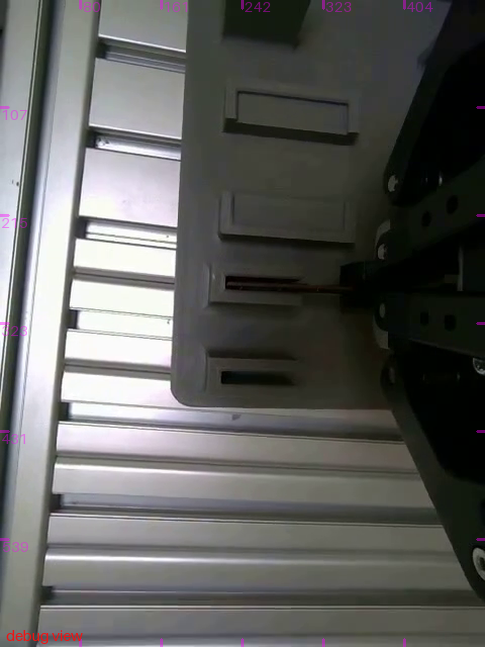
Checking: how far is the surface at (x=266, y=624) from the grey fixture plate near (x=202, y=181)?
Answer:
distance from the surface at (x=266, y=624) to the grey fixture plate near (x=202, y=181) is roughly 19.9 cm
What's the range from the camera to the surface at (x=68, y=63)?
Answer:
The camera is separated from the surface at (x=68, y=63) by 16.9 cm.
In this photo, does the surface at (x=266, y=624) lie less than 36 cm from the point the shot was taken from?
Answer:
yes
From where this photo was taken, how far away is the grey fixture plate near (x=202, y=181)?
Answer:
In camera coordinates, the grey fixture plate near (x=202, y=181) has a depth of 16.7 cm.
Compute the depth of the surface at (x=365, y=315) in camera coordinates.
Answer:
The surface at (x=365, y=315) is at a depth of 17.6 cm.
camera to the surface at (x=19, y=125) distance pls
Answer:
Seen from the camera, the surface at (x=19, y=125) lies at a depth of 16.6 cm.
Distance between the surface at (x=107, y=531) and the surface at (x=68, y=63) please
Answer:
The distance separating the surface at (x=107, y=531) and the surface at (x=68, y=63) is roughly 20.2 cm.
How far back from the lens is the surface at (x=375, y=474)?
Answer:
The range from the camera to the surface at (x=375, y=474) is 18.7 cm.
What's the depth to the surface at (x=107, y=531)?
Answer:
The surface at (x=107, y=531) appears at a camera distance of 17.2 cm.
